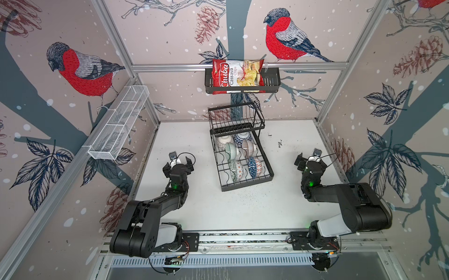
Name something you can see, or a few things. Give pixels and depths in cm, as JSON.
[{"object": "white red dotted bowl", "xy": [222, 141], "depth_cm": 103.5}, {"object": "orange and blue patterned bowl", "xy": [239, 137], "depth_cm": 104.7}, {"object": "maroon striped bowl", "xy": [248, 148], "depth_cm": 95.1}, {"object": "white wire mesh basket", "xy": [105, 144], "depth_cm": 70.9}, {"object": "red cassava chips bag", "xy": [226, 72], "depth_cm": 88.8}]
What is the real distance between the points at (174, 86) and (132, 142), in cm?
41.8
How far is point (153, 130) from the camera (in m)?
1.238
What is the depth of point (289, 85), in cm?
106.6
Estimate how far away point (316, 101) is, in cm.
116.4
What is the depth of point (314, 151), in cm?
79.5
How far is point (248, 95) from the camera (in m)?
1.140
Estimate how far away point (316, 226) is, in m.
0.664
